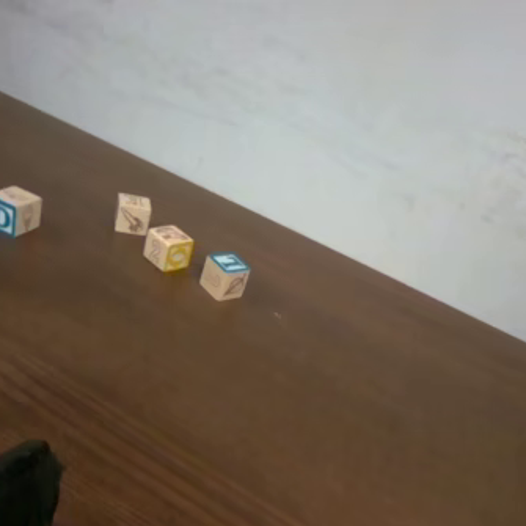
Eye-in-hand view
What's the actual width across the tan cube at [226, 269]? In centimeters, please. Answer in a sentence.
The width across the tan cube at [226, 269] works out to 3.9 cm.
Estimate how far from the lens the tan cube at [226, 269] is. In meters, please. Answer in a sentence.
The tan cube at [226, 269] lies at roughly 0.450 m from the camera.
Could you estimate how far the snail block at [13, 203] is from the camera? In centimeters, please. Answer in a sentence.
Seen from the camera, the snail block at [13, 203] lies at a depth of 42.4 cm.
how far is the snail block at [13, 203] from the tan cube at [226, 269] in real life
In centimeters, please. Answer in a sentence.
A straight line from the tan cube at [226, 269] to the snail block at [13, 203] would be 18.6 cm long.
